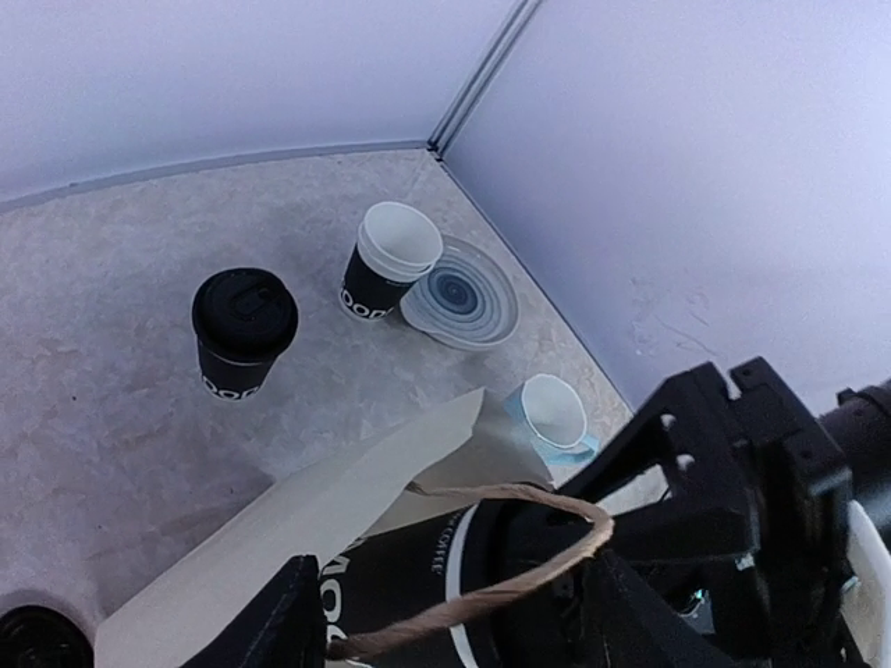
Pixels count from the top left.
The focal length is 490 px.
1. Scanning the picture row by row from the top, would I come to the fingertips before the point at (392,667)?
Yes
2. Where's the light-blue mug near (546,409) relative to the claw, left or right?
Right
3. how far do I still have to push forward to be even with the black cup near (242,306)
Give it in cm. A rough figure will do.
Around 28 centimeters
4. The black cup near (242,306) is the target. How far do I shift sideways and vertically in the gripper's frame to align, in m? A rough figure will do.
0.16 meters to the left, 0.05 meters down
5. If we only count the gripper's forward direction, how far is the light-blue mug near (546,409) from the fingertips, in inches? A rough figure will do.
Around 13 inches
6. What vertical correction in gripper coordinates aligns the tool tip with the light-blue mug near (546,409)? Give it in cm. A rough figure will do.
19 centimeters down
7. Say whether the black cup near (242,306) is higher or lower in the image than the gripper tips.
Higher
